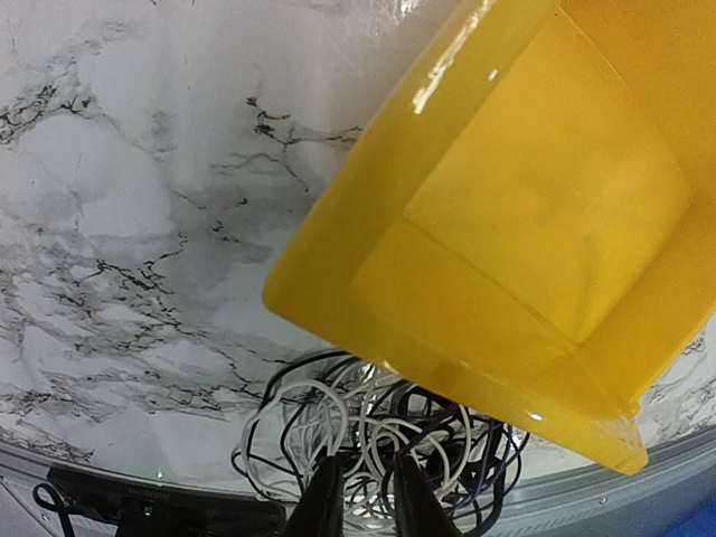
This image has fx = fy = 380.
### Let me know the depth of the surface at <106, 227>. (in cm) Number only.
12.5

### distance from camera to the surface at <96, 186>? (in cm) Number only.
11.7

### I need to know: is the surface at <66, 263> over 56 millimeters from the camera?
yes

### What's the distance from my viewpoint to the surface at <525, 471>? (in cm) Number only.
22.6

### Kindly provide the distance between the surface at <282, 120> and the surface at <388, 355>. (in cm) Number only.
8.9

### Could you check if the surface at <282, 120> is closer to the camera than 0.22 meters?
yes

